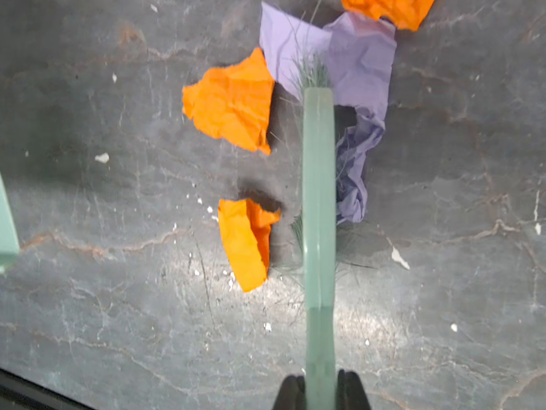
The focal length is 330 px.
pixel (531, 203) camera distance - 182 millimetres
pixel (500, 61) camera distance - 178 millimetres
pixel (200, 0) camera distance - 226 millimetres
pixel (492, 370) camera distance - 200 millimetres
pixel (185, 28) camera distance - 232 millimetres
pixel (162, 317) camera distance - 265 millimetres
